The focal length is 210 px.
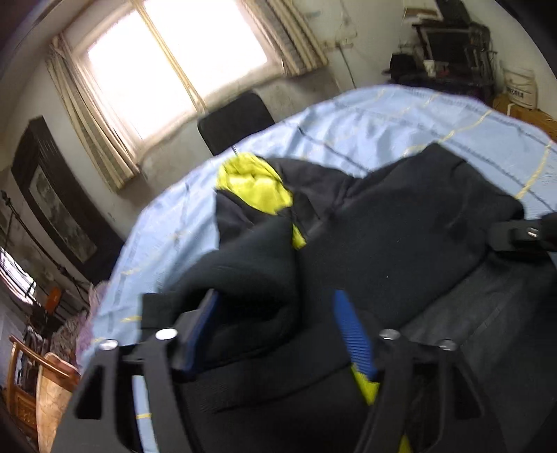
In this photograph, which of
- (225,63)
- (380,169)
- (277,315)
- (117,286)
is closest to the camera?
(277,315)

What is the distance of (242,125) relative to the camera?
3.837 feet

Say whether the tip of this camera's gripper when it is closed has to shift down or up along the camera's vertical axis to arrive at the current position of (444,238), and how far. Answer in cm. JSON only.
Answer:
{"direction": "up", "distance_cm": 3.4}

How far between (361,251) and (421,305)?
0.213 feet

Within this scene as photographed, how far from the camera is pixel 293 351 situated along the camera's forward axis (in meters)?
0.134

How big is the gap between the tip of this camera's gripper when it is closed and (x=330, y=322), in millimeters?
44

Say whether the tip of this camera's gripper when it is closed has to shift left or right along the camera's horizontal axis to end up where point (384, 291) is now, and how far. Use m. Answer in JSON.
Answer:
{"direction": "right", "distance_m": 0.072}

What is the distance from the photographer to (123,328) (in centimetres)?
24.7

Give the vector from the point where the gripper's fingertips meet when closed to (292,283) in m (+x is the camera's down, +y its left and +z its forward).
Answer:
(-0.002, -0.009, 0.018)

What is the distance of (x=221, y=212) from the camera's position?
309 mm

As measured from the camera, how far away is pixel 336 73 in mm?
1070

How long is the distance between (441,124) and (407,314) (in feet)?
1.131

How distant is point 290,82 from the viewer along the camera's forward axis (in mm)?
1092

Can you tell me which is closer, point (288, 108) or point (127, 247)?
point (127, 247)

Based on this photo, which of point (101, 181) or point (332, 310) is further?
point (101, 181)

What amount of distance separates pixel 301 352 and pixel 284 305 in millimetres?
36

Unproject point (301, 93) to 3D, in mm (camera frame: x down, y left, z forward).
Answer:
(-917, -138, 1147)

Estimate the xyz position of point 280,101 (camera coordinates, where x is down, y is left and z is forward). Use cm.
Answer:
(-85.7, -0.5, 116.6)

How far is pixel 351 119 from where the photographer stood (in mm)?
402

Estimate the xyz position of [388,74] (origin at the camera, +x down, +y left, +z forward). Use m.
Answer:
(-1.093, -0.728, 0.984)

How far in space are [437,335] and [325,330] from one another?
77 millimetres

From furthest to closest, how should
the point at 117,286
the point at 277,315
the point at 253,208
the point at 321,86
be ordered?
the point at 321,86, the point at 117,286, the point at 253,208, the point at 277,315

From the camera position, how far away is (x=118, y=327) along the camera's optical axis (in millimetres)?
255

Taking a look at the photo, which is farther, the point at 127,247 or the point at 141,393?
the point at 127,247

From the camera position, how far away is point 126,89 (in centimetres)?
88.0

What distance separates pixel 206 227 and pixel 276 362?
254 millimetres

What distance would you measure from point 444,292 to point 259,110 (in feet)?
4.378
